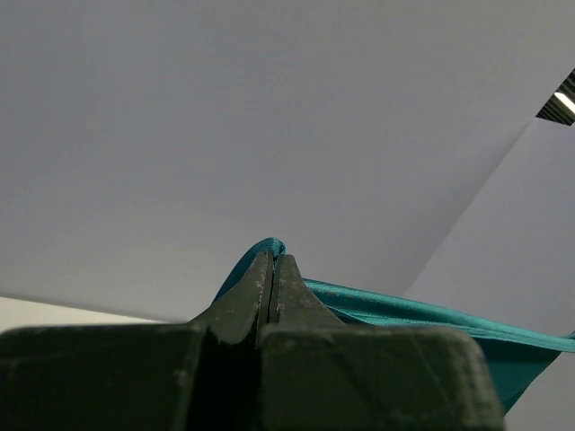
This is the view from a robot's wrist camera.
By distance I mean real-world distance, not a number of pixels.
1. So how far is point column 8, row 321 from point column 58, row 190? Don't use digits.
Twenty-nine centimetres
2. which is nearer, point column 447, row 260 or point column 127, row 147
Point column 127, row 147
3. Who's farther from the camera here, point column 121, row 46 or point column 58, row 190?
Point column 58, row 190
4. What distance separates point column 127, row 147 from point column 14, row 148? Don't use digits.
Nineteen centimetres
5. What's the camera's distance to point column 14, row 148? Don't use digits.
Sixty-five centimetres
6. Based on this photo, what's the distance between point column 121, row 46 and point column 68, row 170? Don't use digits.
Twenty-seven centimetres
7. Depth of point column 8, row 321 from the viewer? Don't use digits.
Seventy-two centimetres
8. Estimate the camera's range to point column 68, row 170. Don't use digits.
Seventy centimetres
